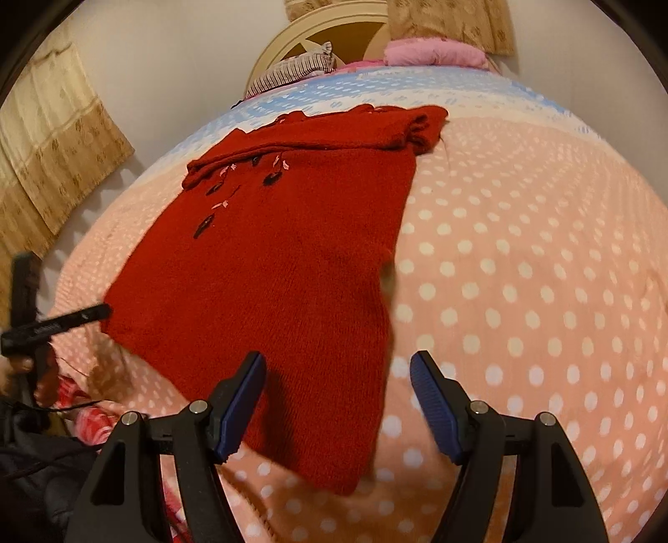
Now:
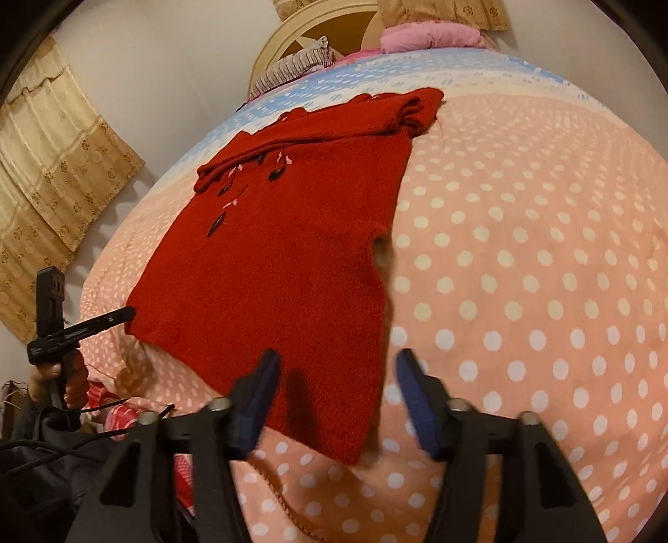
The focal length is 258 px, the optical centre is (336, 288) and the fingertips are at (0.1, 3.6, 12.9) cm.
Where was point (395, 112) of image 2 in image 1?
[403, 128]
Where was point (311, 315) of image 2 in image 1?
[307, 336]
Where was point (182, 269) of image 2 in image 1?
[165, 269]
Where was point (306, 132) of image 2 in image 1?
[305, 138]
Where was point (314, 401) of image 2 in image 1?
[306, 428]
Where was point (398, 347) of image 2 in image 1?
[399, 378]
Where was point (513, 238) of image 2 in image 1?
[518, 273]
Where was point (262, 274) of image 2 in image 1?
[253, 285]
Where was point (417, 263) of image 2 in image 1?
[421, 292]
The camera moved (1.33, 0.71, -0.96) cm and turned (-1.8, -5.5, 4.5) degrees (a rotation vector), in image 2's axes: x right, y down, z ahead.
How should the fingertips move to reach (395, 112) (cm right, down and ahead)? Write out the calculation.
Match in image 1: (403, 128)
Lens distortion: too large to triangulate
Estimated depth ≈ 20.9 cm
Right of the camera ≈ 5.9 cm
Down from the camera ≈ -17.6 cm
From the fingertips = (right, down, depth) − fingertips = (5.9, -17.6, 20.9) − (0.1, 3.6, 12.9) = (5.8, -21.2, 8.0) cm
Between the fingers? no
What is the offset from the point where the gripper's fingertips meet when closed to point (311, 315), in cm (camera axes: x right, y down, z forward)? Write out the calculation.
Match in image 1: (307, 336)
Lens distortion: small
Corrected for the turn = (307, 336) rotated by (1.8, 5.5, -4.5) degrees = (335, 329)
Parallax in x = 335 − 311 = 24 px
Pixels from centre = 335 − 336 = -1 px
Depth = (focal length × move right − pixels from centre × move ahead) / parallax = (258 × 1.33 − (-1) × (-0.96)) / 24 = (343.14 − 0.96) / 24 = 342.18 / 24 = 14.3 cm
Right of the camera = (x − centre x) × depth / focal length = (311 − 336) × 14.3 / 258 = -1.4 cm
Down from the camera = (y − centre y) × depth / focal length = (315 − 288) × 14.3 / 258 = 1.5 cm
From the fingertips = (right, down, depth) − fingertips = (-1.4, 1.5, 14.3) − (0.1, 3.6, 12.9) = (-1.5, -2.1, 1.4) cm
Between the fingers? no
